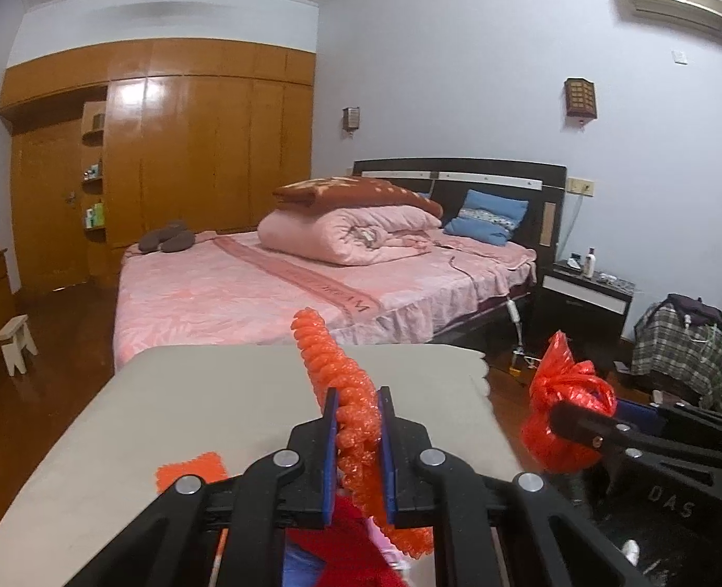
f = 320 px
Query: In this image, is the small orange scrap near (211, 464) over 130 mm away from the camera?
Result: yes
Query: Which is nearer to us in this shot, the red fuzzy cloth near (357, 575) or the surface at (623, 388)?
Result: the red fuzzy cloth near (357, 575)
Query: What's the length of the vector from the small orange scrap near (211, 464) to the bed near (253, 293)? In millimeters, please. Roughly is fine.
Result: around 744 mm
Query: Tell me if the surface at (139, 179) is farther away than the bed near (253, 293).
Result: yes
